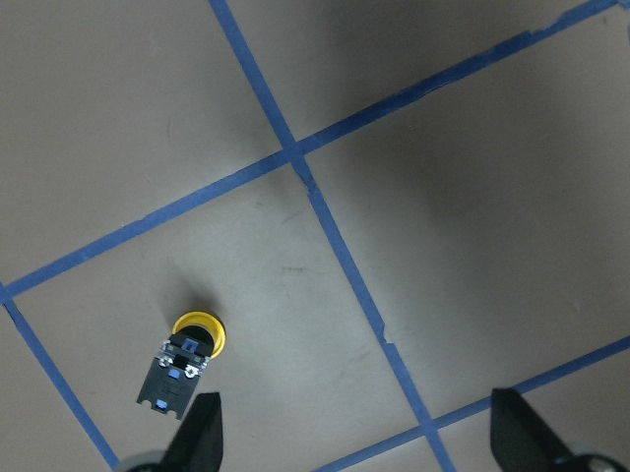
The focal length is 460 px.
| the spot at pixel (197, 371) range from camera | 30.7cm |
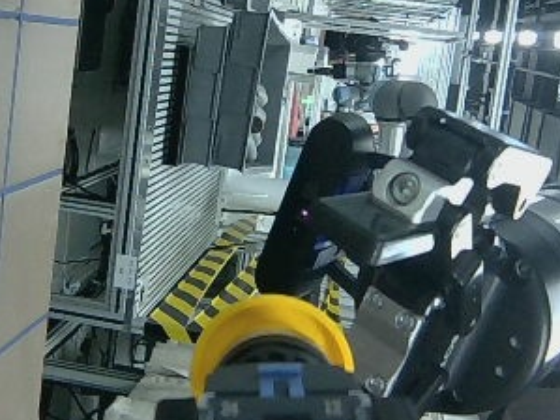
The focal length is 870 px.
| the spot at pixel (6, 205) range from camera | 117.4cm |
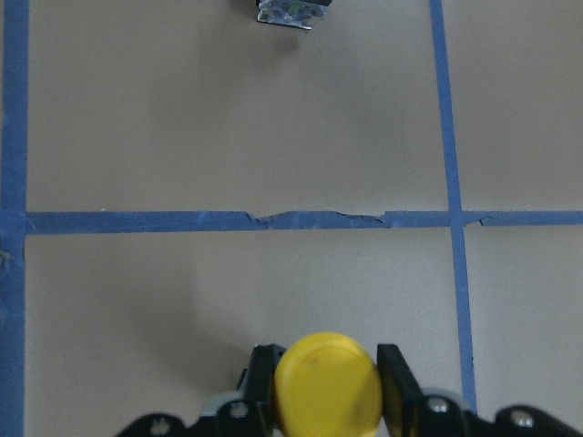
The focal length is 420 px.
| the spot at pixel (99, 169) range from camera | 19.6cm |
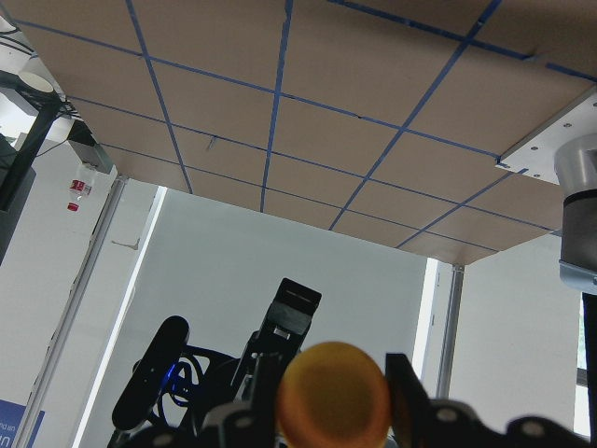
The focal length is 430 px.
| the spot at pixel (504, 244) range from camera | 124.1cm |
